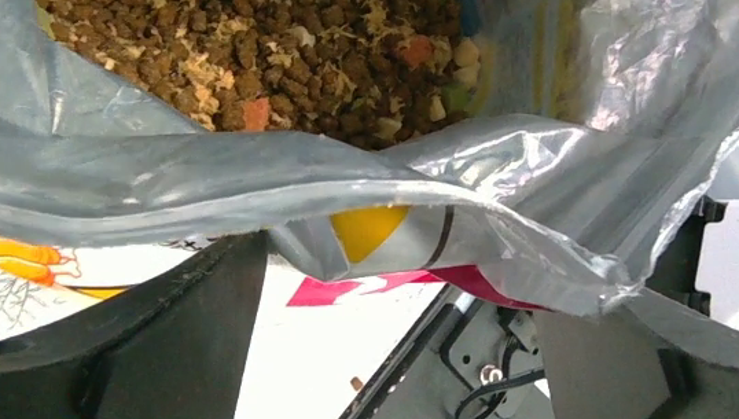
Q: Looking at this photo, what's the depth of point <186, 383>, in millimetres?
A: 101 mm
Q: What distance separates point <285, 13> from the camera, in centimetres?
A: 20.7 cm
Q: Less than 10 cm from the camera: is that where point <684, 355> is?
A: yes
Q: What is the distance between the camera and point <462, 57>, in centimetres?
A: 22.8 cm
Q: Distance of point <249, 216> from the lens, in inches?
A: 3.1 in
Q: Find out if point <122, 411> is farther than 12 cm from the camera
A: no
